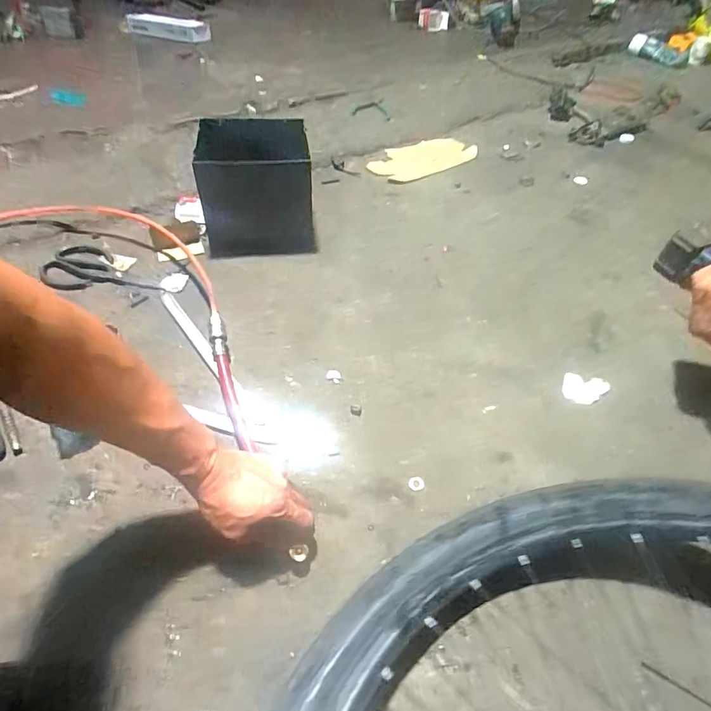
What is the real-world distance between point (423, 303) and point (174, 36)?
1.53 m

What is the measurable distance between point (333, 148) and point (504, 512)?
0.89 metres

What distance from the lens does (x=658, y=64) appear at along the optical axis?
60.40 inches

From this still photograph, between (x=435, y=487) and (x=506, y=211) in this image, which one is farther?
(x=506, y=211)

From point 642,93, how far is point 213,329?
1.44 metres

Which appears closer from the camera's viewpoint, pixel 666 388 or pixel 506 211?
pixel 666 388

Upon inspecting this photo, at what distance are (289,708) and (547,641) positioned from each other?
0.25 meters

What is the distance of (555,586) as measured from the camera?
469mm

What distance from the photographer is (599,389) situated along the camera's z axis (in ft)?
2.07

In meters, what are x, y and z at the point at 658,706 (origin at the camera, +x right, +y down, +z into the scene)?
(0.269, 0.312, 0.412)

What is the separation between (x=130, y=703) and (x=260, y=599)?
12.7 cm

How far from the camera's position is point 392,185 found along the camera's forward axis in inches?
38.44

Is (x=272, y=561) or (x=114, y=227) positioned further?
(x=114, y=227)

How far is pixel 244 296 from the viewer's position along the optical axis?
0.73 meters

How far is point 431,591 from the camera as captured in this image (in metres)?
0.41

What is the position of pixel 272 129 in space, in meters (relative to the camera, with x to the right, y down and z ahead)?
(-0.149, -0.407, 0.835)

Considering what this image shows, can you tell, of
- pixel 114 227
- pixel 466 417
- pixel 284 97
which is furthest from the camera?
pixel 284 97

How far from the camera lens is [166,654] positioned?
41.5 centimetres

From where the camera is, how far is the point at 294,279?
752 mm

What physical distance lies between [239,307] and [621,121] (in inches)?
44.55

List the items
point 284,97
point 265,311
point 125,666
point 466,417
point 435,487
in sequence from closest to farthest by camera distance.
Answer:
1. point 125,666
2. point 435,487
3. point 466,417
4. point 265,311
5. point 284,97

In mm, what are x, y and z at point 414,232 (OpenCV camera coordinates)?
(109, -228, 863)

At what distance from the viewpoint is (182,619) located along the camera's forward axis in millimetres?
434
